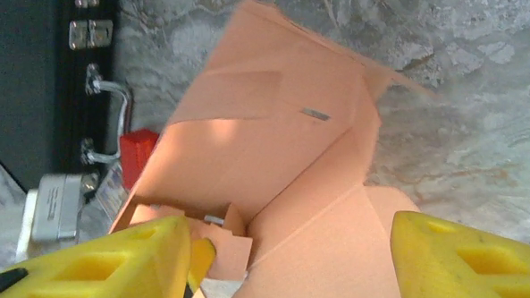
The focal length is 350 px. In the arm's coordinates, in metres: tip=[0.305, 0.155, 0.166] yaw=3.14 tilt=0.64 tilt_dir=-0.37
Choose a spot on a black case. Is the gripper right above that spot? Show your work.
Black case: pixel (36, 54)
Going straight down, the gripper lands at: (429, 109)
Gap right in the picture ≈ -0.343 m
Gap up in the picture ≈ 0.029 m
Picture right, in the arm's axes = (cos(yaw), sin(yaw)) = (cos(3.14), sin(3.14)) = (-1.000, 0.002)
Picture up, in the arm's axes = (-sin(yaw), cos(yaw)) = (-0.002, -1.000)
Move = gap right * picture right + gap up * picture up = -0.343 * (-1.000, 0.002) + 0.029 * (-0.002, -1.000) = (0.343, -0.030) m
New position = tip + move = (0.305, 0.155) + (0.343, -0.030) = (0.648, 0.125) m
Distance to move = sqrt(0.343^2 + (-0.030)^2) = 0.344 m
Lined up (within 0.02 m)? 0.344 >= 0.02, so no
